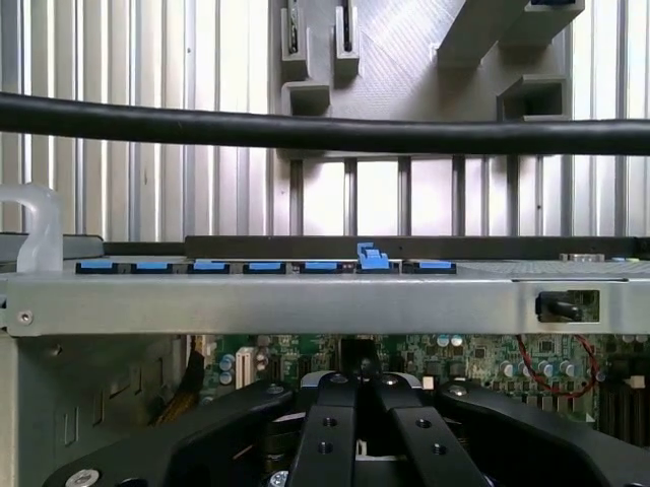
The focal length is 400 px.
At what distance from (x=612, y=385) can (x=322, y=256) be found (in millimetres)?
212

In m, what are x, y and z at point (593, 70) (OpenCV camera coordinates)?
(0.199, -0.131, 0.291)

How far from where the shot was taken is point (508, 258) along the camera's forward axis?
271mm

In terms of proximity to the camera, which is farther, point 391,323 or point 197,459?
point 391,323

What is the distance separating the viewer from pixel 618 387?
0.261m

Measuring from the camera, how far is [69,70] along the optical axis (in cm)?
29.2

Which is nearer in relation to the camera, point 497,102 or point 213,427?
point 213,427

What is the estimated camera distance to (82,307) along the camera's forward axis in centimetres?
12.0

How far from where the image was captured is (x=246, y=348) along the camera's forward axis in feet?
0.884

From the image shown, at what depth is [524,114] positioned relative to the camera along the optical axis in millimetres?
276

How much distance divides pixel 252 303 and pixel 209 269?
1.13 inches

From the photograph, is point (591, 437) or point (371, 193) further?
point (371, 193)

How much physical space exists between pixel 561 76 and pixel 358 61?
12.6 centimetres

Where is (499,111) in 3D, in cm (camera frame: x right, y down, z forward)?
(12.4, -9.8, 28.2)

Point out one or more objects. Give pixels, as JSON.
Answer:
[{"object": "black cable", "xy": [305, 129]}]

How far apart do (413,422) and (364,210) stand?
213 millimetres

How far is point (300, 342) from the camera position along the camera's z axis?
27.3cm

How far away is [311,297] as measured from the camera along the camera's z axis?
120 mm
